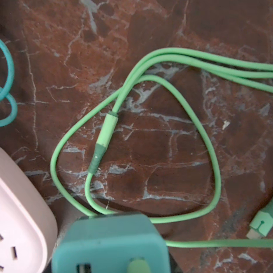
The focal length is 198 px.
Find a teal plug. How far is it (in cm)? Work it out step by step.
Location: (103, 234)
Edges: (51, 268), (169, 265)
Span in the image = sqrt((169 - 51)^2 + (268 - 265)^2) = 118 px
Actual span: about 4.0 cm
Distance = focal length * actual span / span in the image = 198 * 4.0 / 118 = 6.7 cm
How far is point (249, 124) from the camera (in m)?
0.143
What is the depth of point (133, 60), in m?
0.138
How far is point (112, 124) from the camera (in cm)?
12.7
